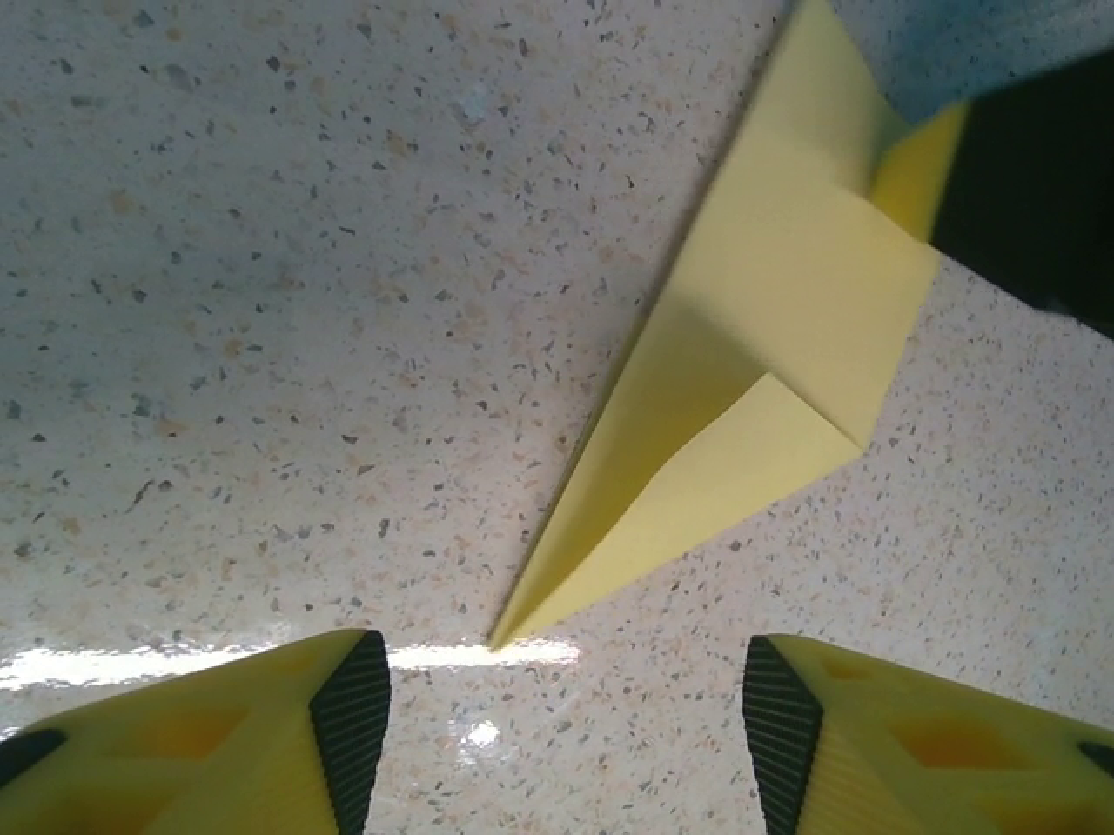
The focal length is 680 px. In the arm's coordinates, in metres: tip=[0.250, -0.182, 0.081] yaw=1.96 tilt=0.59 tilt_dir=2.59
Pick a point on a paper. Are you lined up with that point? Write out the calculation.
Paper: at (749, 392)
Spot straight below the gripper: (418, 526)
Gap right in the image ≈ 0.097 m
Gap up in the image ≈ 0.027 m
Image right, in the arm's axes = (cos(yaw), sin(yaw)) = (cos(1.96), sin(1.96)) = (-0.379, 0.925)
Image up, in the arm's axes = (-sin(yaw), cos(yaw)) = (-0.925, -0.379)
Move = gap right · image right + gap up · image up = 0.097 · (-0.379, 0.925) + 0.027 · (-0.925, -0.379) = (-0.062, 0.079) m
New position = tip + move = (0.250, -0.182) + (-0.062, 0.079) = (0.188, -0.103) m
Distance to move = √((-0.062)² + 0.079²) = 0.100 m
Lined up (within 0.02 m)? 0.100 ≥ 0.02, so no
